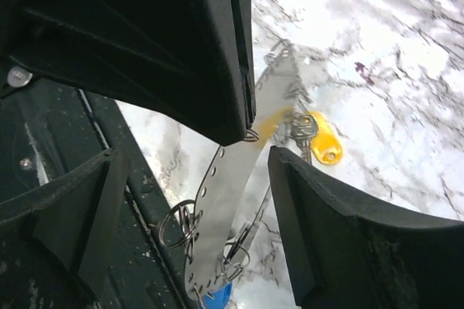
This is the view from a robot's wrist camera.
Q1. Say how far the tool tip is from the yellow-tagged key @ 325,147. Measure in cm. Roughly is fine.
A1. ~16 centimetres.

